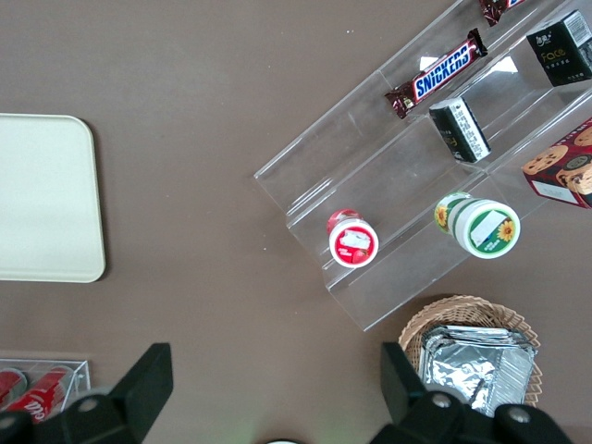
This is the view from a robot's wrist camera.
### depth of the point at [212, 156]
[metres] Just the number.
0.549

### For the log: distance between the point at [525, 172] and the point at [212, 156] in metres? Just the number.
0.419

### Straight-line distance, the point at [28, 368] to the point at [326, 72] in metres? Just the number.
0.719

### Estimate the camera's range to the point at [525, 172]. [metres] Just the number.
0.396

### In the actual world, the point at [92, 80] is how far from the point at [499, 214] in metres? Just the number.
0.569

